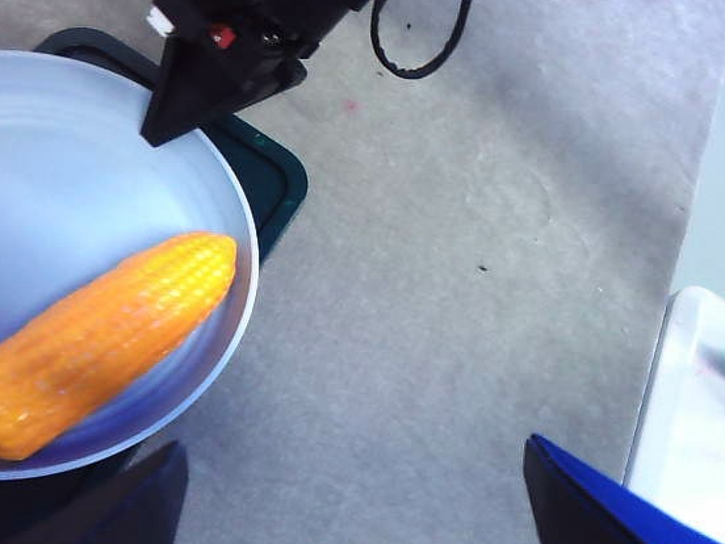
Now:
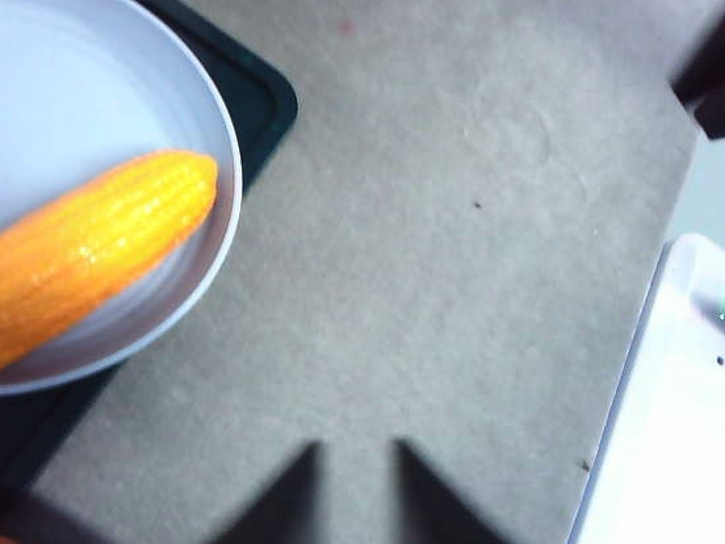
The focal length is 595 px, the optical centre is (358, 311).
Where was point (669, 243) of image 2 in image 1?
[672, 297]
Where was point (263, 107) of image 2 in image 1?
[275, 185]
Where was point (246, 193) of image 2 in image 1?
[261, 268]
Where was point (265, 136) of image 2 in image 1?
[279, 212]
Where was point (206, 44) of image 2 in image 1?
[221, 129]
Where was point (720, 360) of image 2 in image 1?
out of view
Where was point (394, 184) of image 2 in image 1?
[402, 252]
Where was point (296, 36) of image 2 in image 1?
[304, 116]
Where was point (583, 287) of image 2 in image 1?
[591, 344]
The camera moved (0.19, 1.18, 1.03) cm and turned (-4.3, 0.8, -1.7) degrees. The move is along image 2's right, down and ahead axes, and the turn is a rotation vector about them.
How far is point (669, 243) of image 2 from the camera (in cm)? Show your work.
Match in image 1: (672, 297)
Lens distortion: small
With the camera's turn undone = (672, 297) rotated by (4.3, -0.8, 1.7) degrees = (664, 262)
Disparity in y = 262 − 243 = 19 px
Pixels from centre = 262 − 311 = -49 px
Depth = (focal length × move down − pixels from centre × move ahead) ÷ disparity = (595 × 1.18 − (-49) × 1.03) ÷ 19 = (702.1 − (-50.47)) ÷ 19 = 752.57 ÷ 19 = 39.6 cm
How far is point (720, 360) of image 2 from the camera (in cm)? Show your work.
Match in image 1: out of view, so can't triangulate
Depth ≈ 38.7 cm
